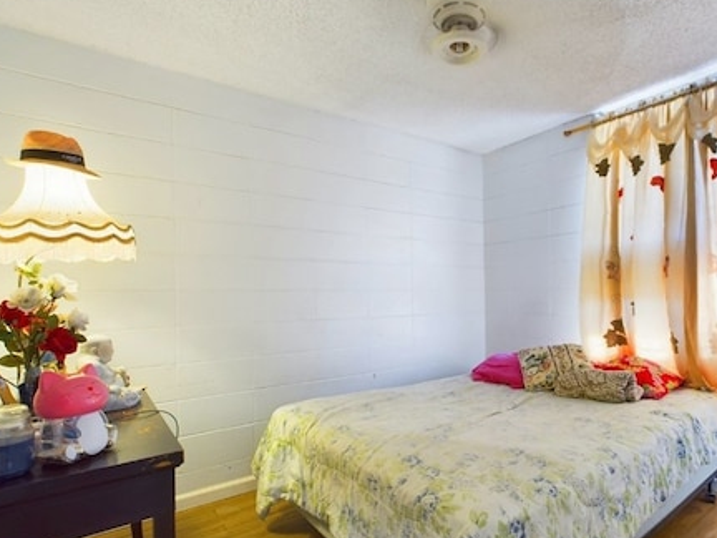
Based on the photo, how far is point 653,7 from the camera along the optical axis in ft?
5.61

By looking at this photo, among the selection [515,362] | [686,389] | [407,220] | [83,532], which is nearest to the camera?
[83,532]

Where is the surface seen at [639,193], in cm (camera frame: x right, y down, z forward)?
(169, -45, 238)

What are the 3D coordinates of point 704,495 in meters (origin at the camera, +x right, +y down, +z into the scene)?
(1.84, 1.21, 1.96)

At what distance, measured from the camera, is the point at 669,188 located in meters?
2.21

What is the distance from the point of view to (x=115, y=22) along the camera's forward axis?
7.12 ft

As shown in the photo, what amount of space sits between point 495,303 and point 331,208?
62.3 inches

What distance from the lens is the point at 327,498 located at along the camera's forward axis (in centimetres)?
168

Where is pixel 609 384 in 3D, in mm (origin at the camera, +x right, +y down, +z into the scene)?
(1270, 582, 1968)

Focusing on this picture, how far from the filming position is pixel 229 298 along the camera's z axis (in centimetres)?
260

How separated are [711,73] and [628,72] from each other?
46 cm

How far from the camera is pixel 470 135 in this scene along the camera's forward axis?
10.6ft

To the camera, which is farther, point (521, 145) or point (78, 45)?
point (521, 145)

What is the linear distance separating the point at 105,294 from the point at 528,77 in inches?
96.9

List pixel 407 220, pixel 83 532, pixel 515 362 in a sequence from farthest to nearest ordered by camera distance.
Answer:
1. pixel 407 220
2. pixel 515 362
3. pixel 83 532

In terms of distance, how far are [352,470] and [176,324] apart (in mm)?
1366

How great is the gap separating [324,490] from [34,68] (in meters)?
2.29

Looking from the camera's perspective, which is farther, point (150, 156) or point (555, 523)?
point (150, 156)

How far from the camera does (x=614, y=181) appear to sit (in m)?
2.52

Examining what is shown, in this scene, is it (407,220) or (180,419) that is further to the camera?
(407,220)

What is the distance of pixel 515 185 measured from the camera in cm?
333

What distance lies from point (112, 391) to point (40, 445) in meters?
0.50

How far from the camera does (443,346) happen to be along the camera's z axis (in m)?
3.35
